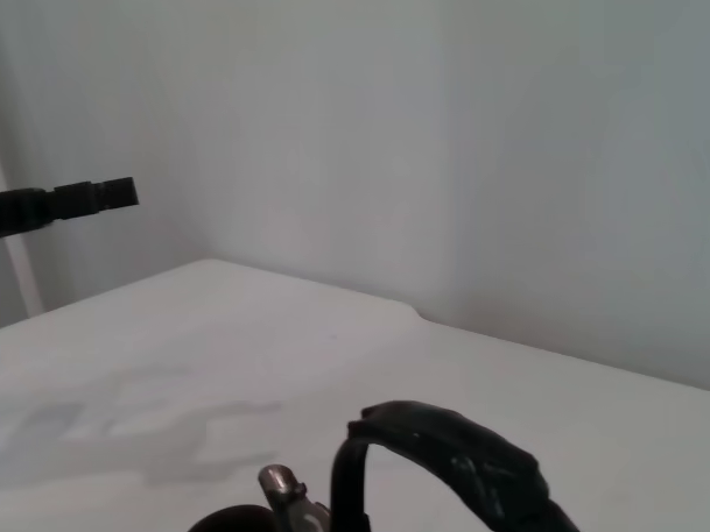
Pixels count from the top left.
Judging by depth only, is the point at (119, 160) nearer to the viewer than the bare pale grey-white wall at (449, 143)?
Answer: No.
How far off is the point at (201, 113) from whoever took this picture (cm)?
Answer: 92.2 cm.
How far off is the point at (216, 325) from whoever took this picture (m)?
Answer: 0.763 m.
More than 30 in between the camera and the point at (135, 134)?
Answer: Yes.
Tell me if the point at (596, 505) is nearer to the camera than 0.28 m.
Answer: No.
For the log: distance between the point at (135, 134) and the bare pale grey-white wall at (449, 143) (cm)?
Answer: 59.7 cm.
